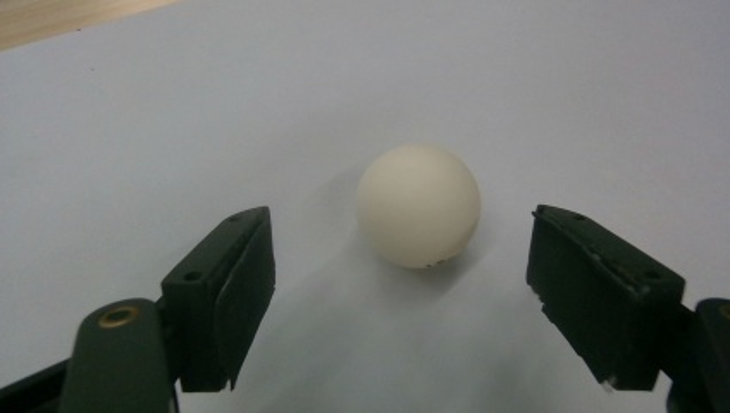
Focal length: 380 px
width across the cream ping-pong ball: 3.7 cm.
